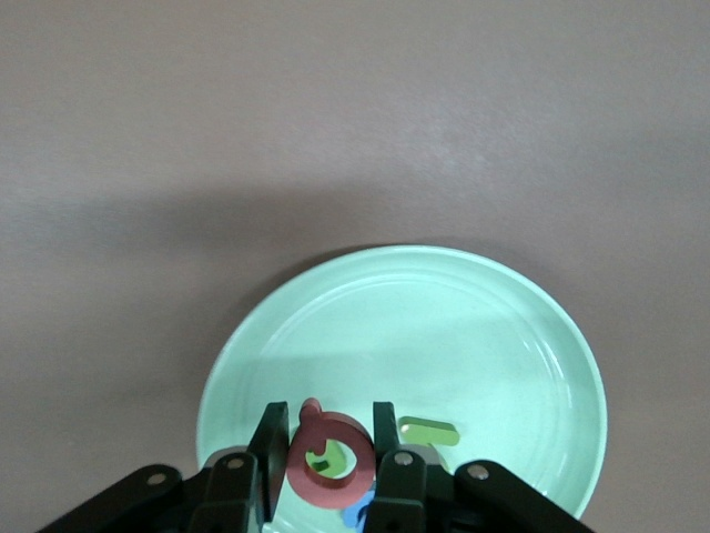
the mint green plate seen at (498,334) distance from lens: 21.7 cm.
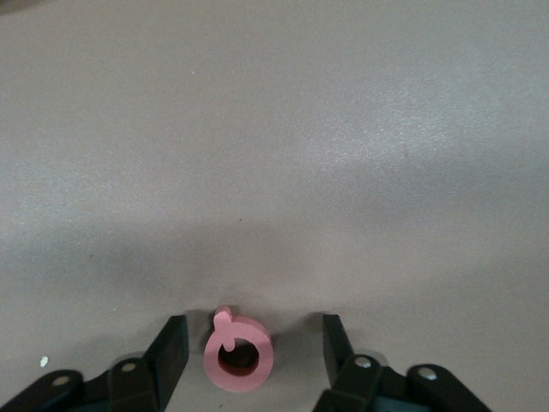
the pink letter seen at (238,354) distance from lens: 16.1 cm.
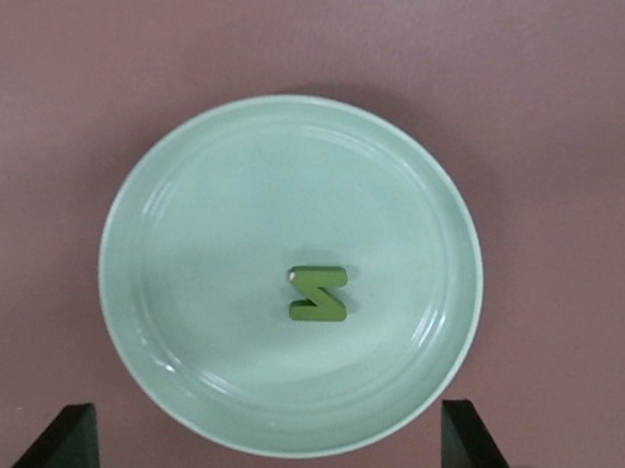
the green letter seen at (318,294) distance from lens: 31.8 cm.
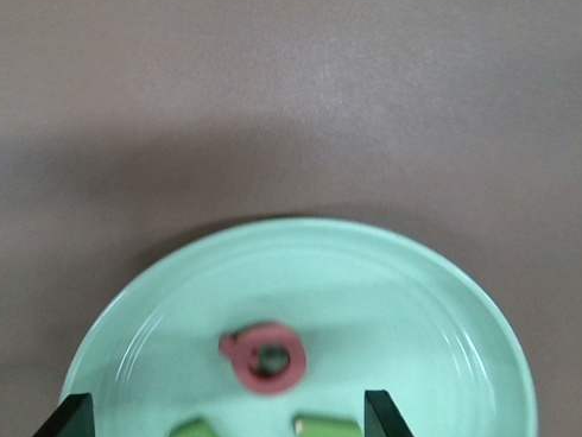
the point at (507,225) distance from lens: 20.6 cm.
